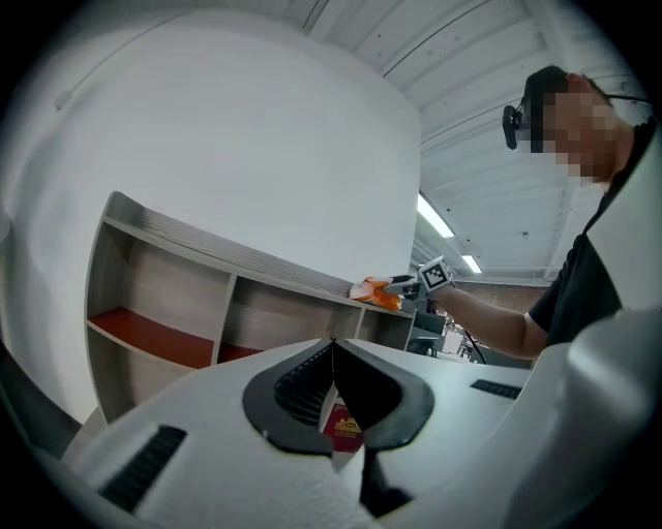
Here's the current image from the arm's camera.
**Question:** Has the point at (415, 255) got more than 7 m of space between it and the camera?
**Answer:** no

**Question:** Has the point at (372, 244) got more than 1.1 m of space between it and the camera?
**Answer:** no

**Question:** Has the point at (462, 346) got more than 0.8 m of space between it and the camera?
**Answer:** yes

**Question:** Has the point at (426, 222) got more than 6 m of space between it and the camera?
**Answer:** no

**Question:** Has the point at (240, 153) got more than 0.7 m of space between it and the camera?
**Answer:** no

